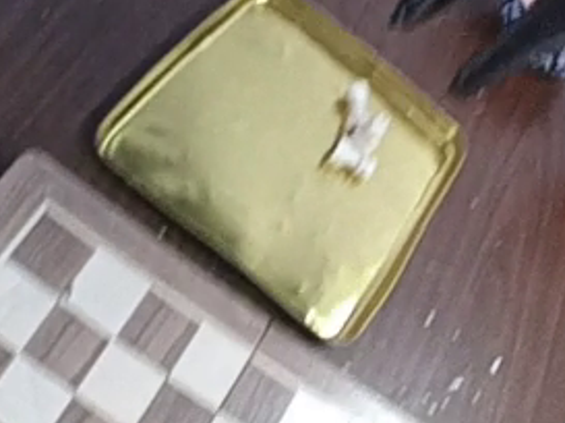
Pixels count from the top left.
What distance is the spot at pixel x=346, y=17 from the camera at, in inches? I'd say 18.3 in.
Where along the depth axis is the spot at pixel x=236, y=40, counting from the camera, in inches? 16.5 in or so.
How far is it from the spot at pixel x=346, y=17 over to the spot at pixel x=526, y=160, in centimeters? I'd say 16.1 cm.
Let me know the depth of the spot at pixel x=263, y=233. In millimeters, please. Roughly 376 mm from the viewpoint.
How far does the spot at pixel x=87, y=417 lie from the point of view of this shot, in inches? I'd say 11.2 in.
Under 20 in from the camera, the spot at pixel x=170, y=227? Yes
